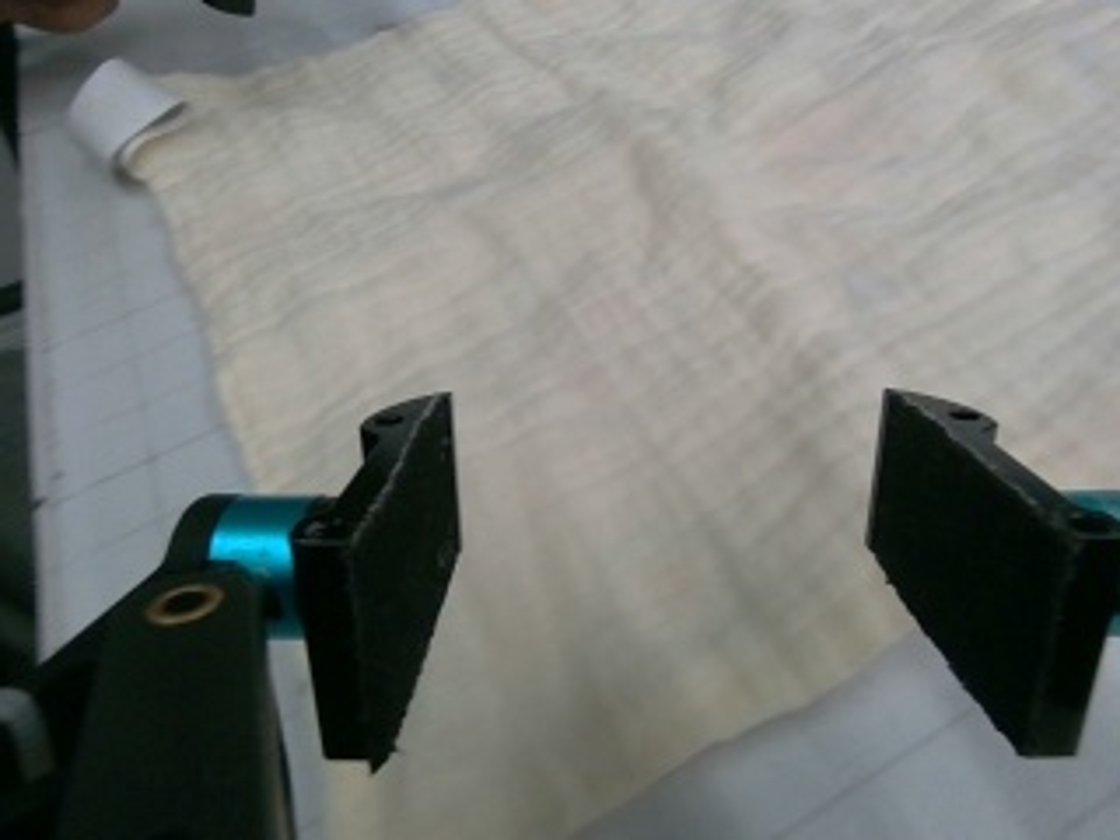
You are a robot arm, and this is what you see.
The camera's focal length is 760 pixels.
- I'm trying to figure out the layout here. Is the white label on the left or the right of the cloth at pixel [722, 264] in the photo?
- left
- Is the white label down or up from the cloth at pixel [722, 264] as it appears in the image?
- up
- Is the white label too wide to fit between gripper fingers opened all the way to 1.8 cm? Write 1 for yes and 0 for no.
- 1
